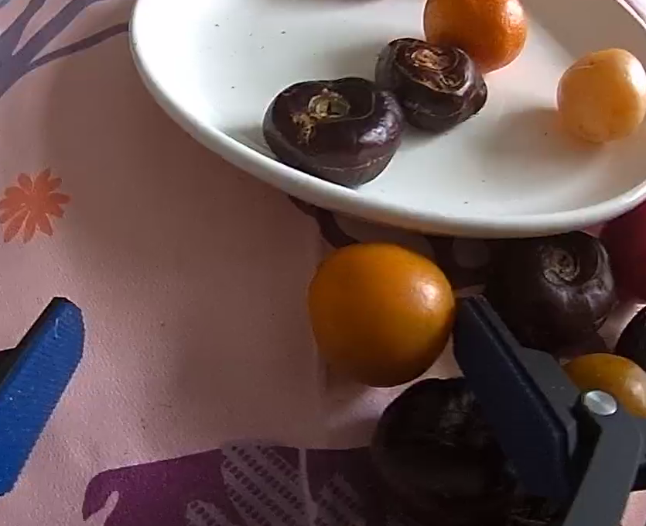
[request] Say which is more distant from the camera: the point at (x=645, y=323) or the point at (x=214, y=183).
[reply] The point at (x=214, y=183).
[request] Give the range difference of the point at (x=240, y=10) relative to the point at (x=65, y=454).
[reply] ~9.9cm.
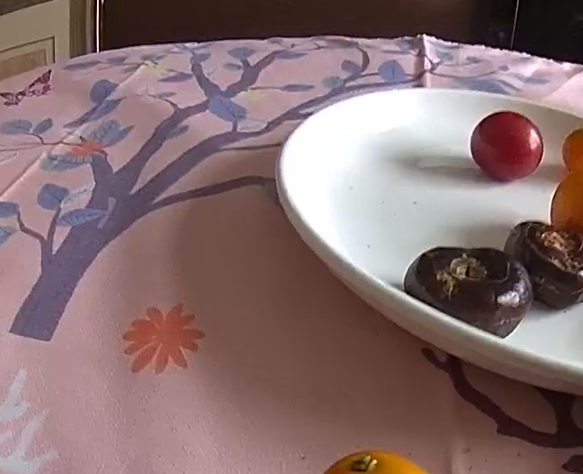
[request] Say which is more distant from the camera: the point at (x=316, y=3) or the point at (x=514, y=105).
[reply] The point at (x=316, y=3).
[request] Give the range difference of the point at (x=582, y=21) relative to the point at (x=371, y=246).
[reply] ~73.2cm.
